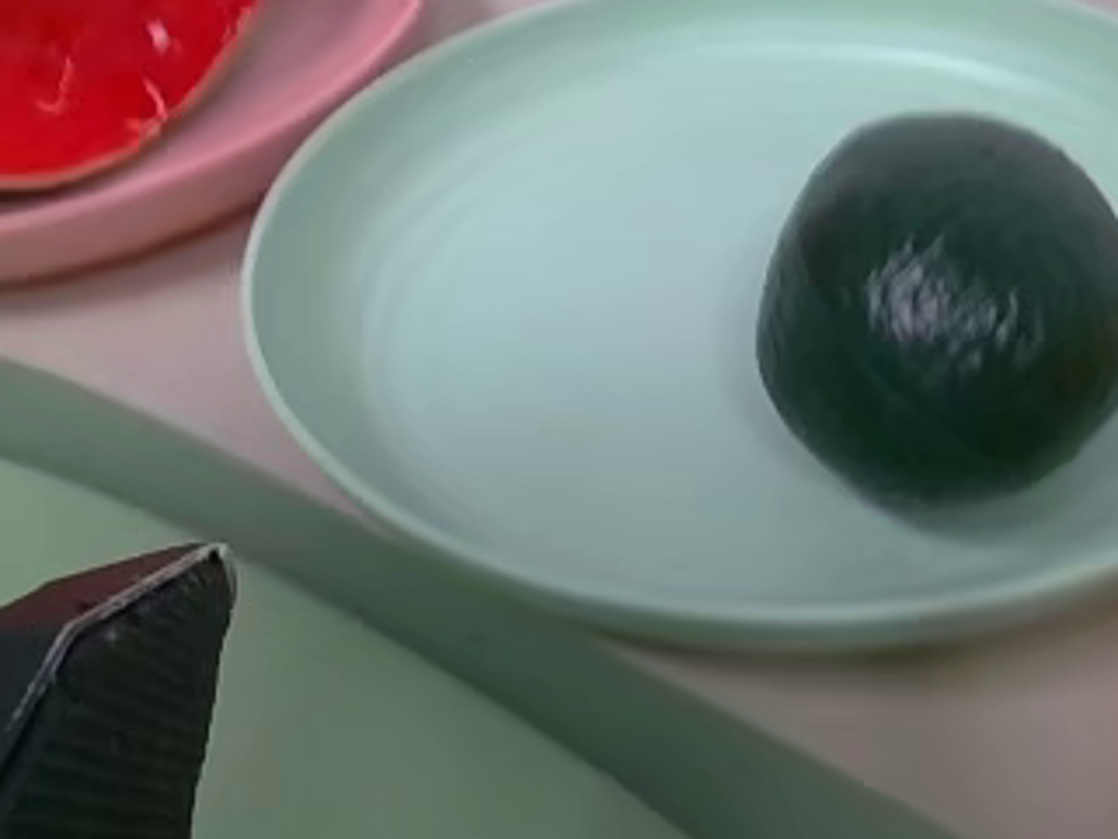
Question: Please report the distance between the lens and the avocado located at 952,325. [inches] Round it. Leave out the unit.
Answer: 8

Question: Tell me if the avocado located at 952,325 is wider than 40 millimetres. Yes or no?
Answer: Yes

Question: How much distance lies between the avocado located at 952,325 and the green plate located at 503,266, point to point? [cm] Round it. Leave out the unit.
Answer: 10

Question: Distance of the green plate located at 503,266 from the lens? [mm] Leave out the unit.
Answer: 264

